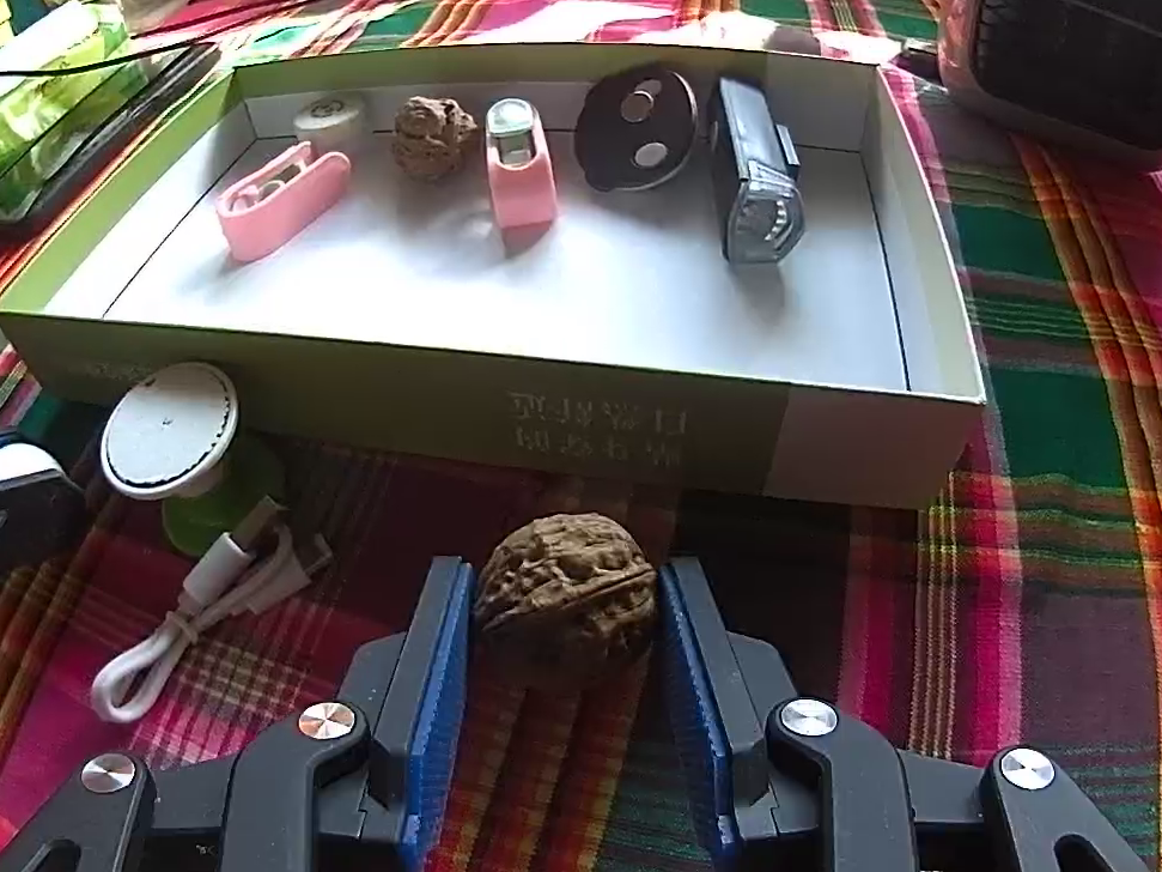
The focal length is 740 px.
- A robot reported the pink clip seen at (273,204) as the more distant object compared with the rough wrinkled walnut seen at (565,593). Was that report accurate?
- Yes.
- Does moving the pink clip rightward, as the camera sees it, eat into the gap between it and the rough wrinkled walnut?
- Yes.
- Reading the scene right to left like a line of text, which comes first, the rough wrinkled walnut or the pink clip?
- The rough wrinkled walnut.
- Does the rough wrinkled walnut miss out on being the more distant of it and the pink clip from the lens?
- Yes.
